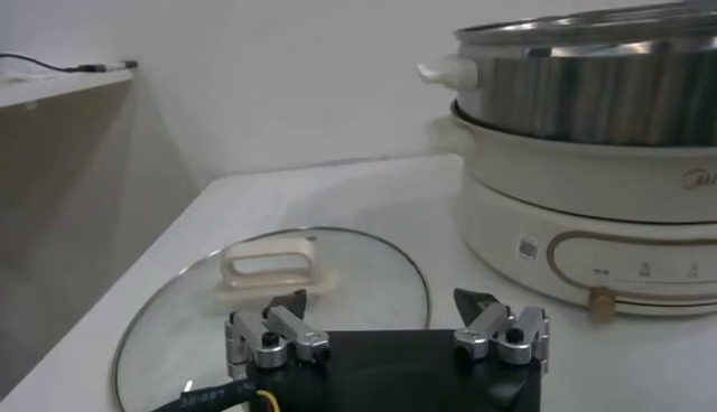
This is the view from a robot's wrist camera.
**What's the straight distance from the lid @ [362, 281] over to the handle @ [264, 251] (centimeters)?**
10.4 cm

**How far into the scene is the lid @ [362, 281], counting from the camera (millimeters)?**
375 mm

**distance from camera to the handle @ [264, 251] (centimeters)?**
33.1 cm

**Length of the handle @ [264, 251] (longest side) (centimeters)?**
8.8 cm

